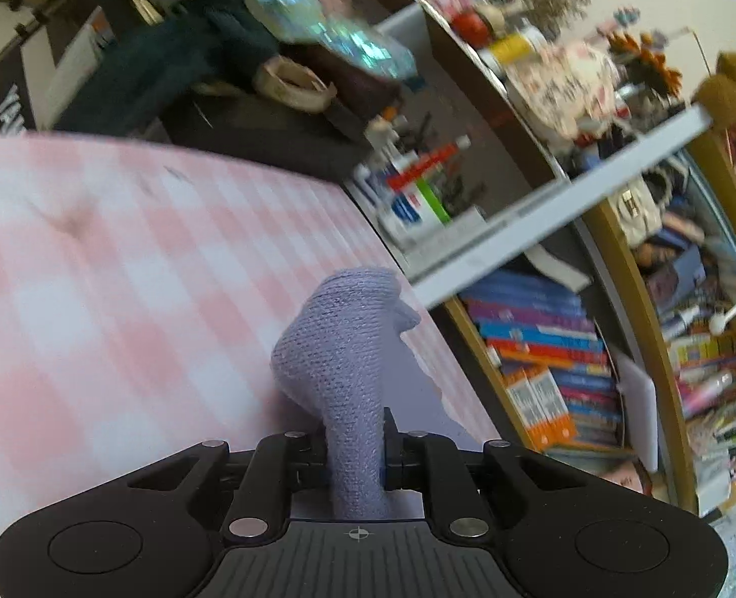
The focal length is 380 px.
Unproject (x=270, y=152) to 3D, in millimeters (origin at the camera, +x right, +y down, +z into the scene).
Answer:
(-92, -142, 335)

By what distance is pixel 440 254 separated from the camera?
0.589m

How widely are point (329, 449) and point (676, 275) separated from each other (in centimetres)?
67.6

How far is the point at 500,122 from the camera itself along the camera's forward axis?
64.0 cm

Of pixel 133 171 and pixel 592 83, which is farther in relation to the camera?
pixel 592 83

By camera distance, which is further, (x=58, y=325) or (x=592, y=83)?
(x=592, y=83)

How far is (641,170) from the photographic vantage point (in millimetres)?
437

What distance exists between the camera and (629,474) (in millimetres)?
551

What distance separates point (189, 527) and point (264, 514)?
0.048 ft

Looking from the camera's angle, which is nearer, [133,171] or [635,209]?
[133,171]

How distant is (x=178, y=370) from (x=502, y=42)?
0.671 metres

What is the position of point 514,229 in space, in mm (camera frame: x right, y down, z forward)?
(209, -101, 505)

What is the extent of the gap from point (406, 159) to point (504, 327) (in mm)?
356

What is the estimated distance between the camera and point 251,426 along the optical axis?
0.144 metres

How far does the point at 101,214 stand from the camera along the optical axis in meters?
0.127

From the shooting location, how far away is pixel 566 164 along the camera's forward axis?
54.2 cm

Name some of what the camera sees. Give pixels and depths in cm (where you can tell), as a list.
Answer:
- lavender-and-pink garment [345,361]
- bookshelf [552,371]: 61.7 cm
- pink checked tablecloth [82,280]: 10.6 cm

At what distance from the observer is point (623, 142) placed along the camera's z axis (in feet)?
1.545
